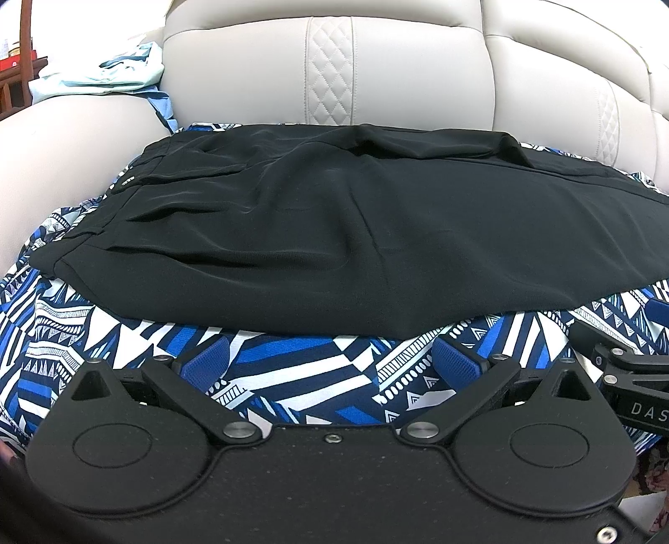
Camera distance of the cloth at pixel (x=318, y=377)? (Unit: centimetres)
13.4 centimetres
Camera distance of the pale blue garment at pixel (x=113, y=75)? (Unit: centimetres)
39.3 centimetres
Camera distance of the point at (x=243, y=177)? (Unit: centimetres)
24.0 centimetres
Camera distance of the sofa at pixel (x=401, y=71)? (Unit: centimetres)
46.6 centimetres
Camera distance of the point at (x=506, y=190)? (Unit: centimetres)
23.5 centimetres
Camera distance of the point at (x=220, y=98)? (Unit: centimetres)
49.3 centimetres
